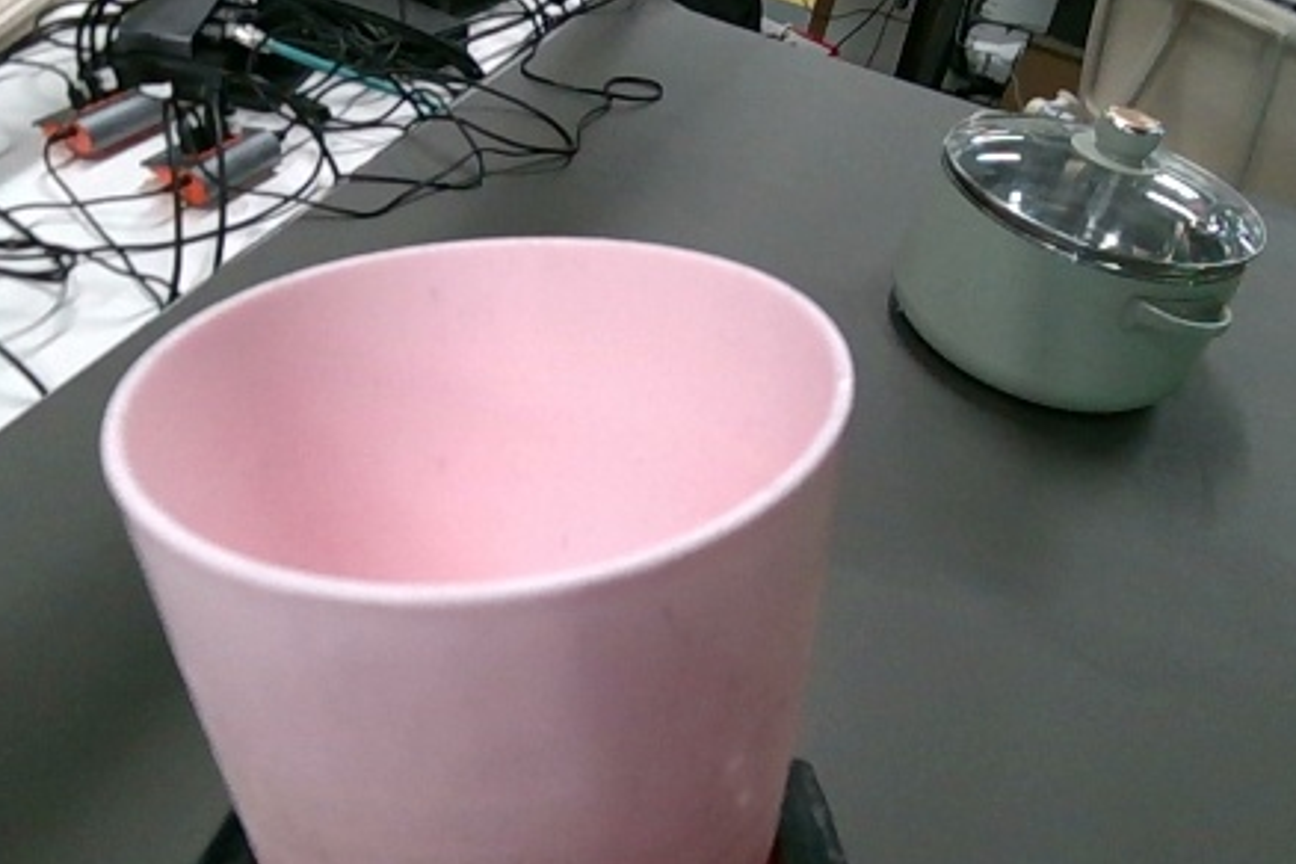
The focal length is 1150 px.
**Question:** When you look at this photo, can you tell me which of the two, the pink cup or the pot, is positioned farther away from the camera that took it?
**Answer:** the pot

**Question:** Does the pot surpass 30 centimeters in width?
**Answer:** no

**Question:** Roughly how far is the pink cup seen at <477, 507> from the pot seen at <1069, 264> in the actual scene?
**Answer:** 71.6 centimeters

